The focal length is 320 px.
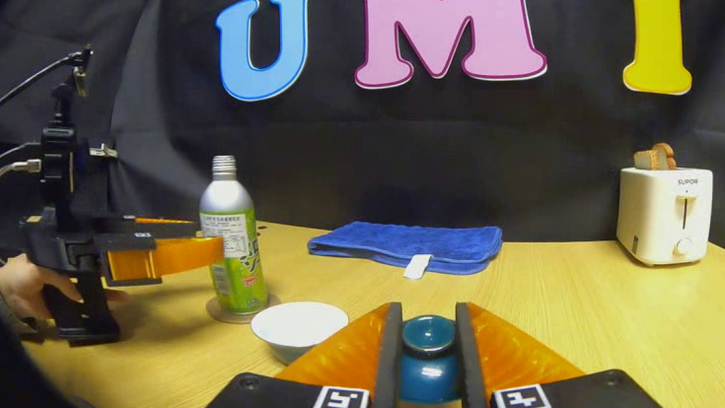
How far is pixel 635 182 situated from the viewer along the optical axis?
35.1cm

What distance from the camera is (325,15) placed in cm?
63.3

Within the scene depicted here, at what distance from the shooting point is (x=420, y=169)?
2.086 ft

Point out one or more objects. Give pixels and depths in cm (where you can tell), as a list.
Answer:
- wooden table [682,339]
- bottle [231,244]: 33.2 cm
- white toaster [663,213]: 27.6 cm
- folded blue towel [404,244]: 58.5 cm
- white teacup [299,327]: 24.8 cm
- blue teacup lid [429,359]: 11.0 cm

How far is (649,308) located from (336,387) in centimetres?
35.5

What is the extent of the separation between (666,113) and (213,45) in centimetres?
121.7

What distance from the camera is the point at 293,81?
0.72 meters

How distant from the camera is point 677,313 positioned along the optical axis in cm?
18.8

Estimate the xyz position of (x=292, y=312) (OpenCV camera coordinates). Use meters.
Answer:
(-0.066, 0.110, 0.265)

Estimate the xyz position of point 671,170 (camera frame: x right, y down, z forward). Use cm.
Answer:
(40.9, -3.6, 27.2)

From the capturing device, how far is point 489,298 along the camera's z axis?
369 millimetres

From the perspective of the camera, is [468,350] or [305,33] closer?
[468,350]

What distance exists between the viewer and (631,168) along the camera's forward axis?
1.327 feet

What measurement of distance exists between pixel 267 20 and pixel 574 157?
85.8 centimetres

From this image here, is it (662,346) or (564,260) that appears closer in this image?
(662,346)

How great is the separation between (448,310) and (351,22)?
0.67m

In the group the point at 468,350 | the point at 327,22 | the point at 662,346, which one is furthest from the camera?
the point at 327,22

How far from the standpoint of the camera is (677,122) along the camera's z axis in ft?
1.07
